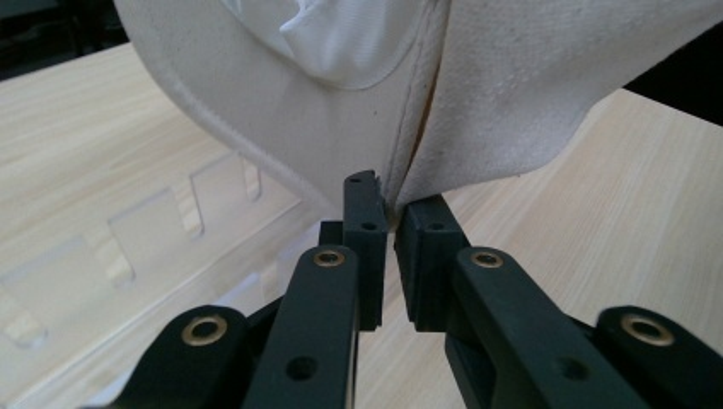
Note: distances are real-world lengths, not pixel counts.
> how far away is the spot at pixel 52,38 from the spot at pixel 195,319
roughly 189.2 centimetres
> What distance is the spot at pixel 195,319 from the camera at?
I'd say 6.2 centimetres.
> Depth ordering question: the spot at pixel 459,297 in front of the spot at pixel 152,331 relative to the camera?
yep
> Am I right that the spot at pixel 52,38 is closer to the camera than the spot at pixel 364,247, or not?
nope
